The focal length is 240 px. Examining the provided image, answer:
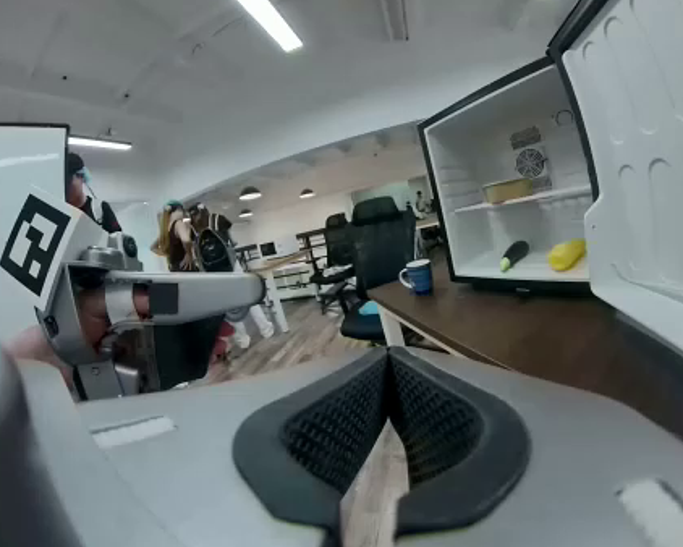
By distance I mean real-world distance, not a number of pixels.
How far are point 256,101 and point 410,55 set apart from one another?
2.414 meters

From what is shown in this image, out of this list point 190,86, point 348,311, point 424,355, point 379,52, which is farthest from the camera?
point 190,86

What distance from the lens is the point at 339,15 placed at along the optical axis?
1975 mm

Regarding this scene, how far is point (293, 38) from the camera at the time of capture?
1720 mm

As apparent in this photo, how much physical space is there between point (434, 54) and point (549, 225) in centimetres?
350.2

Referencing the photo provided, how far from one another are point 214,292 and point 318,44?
390.9 cm

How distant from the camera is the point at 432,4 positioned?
5.594 feet

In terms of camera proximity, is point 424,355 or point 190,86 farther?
point 190,86

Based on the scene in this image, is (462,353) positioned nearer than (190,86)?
Yes

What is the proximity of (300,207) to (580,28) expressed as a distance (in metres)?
4.755

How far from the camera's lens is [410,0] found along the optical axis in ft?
5.547

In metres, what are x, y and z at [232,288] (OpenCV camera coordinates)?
(-0.076, 0.012, 0.171)

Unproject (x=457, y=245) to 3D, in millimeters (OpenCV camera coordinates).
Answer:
(324, -72, 634)

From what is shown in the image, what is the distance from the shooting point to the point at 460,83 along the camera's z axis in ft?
8.151

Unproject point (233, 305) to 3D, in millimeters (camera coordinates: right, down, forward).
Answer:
(-74, 23, 170)

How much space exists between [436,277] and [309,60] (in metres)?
3.654

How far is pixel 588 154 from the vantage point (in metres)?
0.226

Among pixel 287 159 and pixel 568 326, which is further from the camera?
pixel 287 159

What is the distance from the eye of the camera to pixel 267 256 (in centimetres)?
336.1

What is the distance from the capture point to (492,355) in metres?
0.361

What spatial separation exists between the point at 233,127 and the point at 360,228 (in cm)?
319.3

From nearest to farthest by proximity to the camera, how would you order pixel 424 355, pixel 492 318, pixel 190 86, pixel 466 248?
pixel 424 355 → pixel 492 318 → pixel 466 248 → pixel 190 86

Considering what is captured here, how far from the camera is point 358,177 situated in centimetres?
420.4
